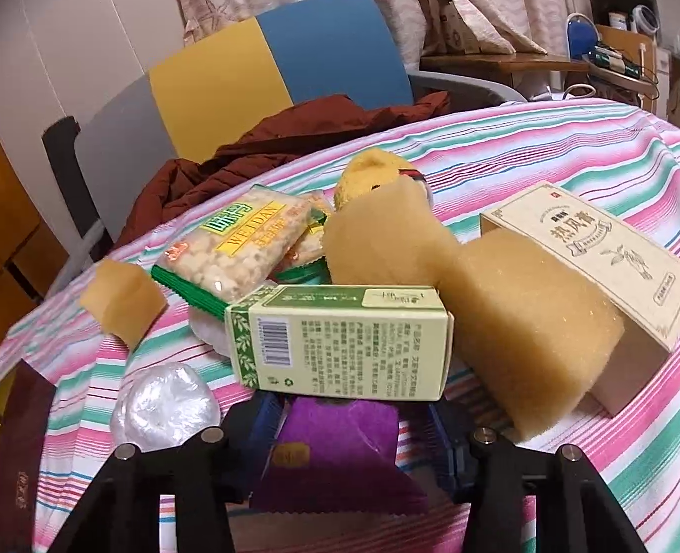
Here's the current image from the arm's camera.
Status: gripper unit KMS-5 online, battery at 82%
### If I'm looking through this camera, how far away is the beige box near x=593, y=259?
8.1 cm

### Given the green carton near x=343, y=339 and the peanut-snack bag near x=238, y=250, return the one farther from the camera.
the peanut-snack bag

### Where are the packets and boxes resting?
They are on a table covered with a cloth, with a chair behind it.

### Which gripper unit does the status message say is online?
The gripper unit that is online is KMS-5.

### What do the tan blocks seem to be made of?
Sponge or foam

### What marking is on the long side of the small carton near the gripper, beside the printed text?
It has a black barcode printed on it.

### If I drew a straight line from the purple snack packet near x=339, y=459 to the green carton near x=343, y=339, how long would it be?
3.6 cm

